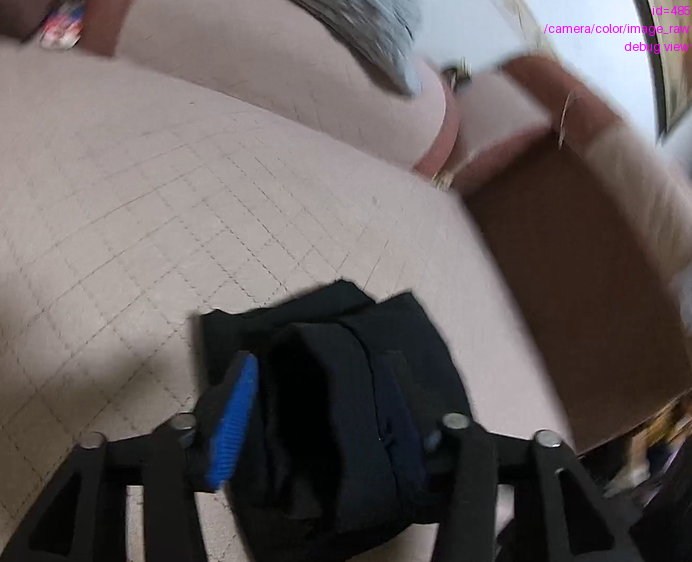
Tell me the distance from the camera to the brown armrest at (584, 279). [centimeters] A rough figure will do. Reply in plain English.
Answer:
In camera coordinates, the brown armrest at (584, 279) has a depth of 60 cm.
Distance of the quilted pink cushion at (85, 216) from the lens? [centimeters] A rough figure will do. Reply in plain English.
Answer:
From where the picture was taken, the quilted pink cushion at (85, 216) is about 19 cm away.
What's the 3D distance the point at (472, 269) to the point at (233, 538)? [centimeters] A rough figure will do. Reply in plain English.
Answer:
The vector from the point at (472, 269) to the point at (233, 538) has a length of 60 cm.
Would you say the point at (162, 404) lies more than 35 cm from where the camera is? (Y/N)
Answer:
N
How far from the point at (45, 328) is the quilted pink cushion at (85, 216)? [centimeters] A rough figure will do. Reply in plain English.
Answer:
The quilted pink cushion at (85, 216) and the point at (45, 328) sit about 10 cm from each other.
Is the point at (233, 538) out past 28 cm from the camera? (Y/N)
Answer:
N
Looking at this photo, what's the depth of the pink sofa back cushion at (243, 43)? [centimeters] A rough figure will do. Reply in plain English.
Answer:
The range from the camera to the pink sofa back cushion at (243, 43) is 38 cm.
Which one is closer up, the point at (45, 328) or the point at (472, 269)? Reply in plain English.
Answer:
Between the point at (45, 328) and the point at (472, 269), the one that comes first in depth is the point at (45, 328).
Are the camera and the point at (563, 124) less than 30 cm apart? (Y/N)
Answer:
N
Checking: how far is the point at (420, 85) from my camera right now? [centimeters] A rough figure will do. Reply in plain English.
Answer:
Measured from the camera, the point at (420, 85) is 57 cm away.
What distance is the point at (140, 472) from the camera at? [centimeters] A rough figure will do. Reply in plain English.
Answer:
The point at (140, 472) sits 6 cm from the camera.
